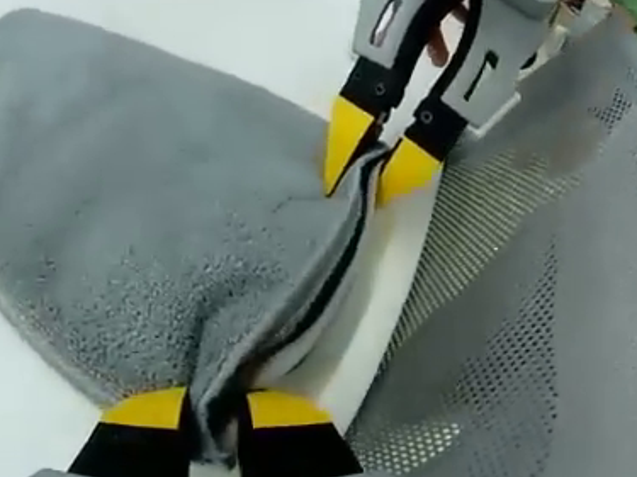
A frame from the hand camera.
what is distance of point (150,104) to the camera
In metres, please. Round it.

I'd estimate 0.17m.

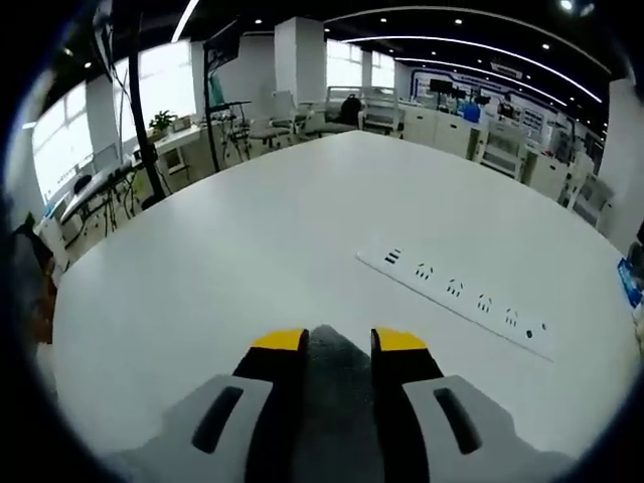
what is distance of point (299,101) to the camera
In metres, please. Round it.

I'd estimate 3.47m.

